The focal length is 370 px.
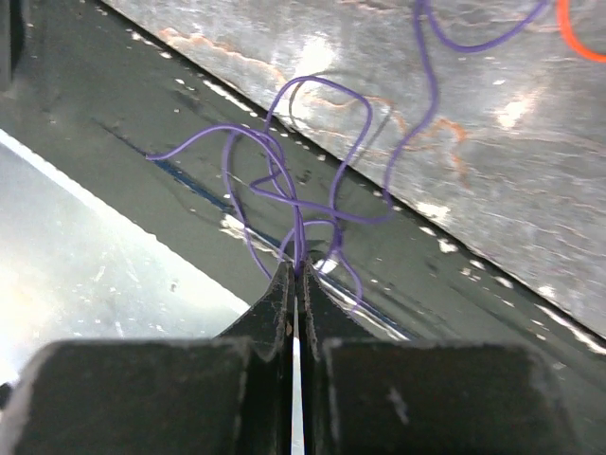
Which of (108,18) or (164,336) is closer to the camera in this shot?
(108,18)

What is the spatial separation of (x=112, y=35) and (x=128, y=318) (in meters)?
0.210

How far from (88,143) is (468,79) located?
0.217 m

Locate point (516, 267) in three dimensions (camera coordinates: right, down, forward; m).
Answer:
(0.100, 0.018, 0.171)

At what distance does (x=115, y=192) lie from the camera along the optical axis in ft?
0.792

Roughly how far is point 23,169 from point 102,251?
0.269 ft

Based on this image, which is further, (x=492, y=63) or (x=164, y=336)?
(x=164, y=336)

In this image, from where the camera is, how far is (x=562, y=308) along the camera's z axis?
0.561 ft

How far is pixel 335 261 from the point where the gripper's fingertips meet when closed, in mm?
59

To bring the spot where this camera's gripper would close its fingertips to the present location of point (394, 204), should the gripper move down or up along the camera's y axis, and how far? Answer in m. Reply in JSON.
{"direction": "up", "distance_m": 0.030}

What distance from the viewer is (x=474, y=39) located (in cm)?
13.8

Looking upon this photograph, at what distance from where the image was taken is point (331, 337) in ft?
0.262

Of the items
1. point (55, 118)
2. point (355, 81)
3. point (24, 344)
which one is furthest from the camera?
point (24, 344)

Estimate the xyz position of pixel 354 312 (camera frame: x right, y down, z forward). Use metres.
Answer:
(0.030, 0.048, 0.210)

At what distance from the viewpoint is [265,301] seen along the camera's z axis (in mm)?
104

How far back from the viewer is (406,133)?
162mm

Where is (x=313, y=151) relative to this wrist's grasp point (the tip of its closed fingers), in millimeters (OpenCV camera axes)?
(8, -56, 33)

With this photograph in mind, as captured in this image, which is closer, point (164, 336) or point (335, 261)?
point (335, 261)

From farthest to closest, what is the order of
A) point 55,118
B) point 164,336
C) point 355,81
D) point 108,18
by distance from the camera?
1. point 164,336
2. point 55,118
3. point 108,18
4. point 355,81

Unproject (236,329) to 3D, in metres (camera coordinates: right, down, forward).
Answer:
(-0.015, 0.024, 0.088)

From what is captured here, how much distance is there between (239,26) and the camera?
16.8 cm

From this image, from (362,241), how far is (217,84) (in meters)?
0.108

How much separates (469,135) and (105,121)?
0.199 metres

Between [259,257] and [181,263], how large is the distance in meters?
0.063

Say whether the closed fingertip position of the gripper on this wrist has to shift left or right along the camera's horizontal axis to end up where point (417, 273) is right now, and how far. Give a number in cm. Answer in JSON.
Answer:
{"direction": "right", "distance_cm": 6.2}

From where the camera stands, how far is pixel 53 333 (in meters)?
0.365

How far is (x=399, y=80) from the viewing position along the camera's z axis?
6.04 inches
